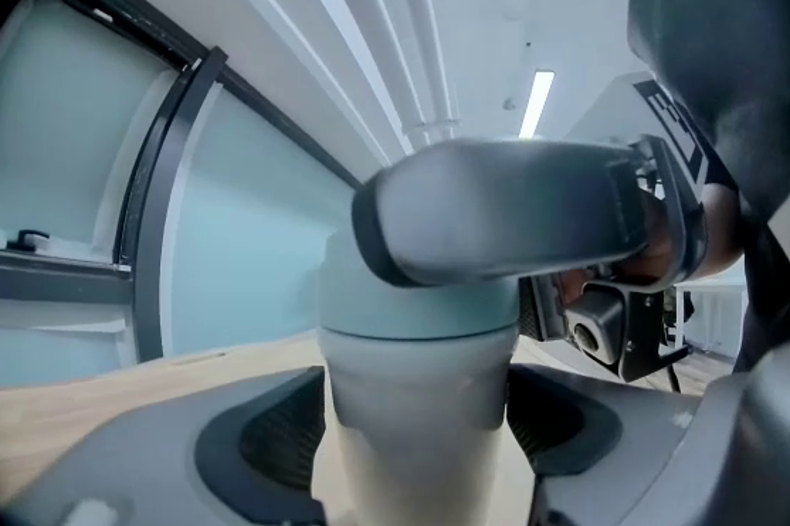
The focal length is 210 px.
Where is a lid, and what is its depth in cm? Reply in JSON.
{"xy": [412, 311], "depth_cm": 5.7}
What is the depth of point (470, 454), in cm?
6.7
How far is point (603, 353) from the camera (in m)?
0.085
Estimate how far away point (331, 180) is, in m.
1.500
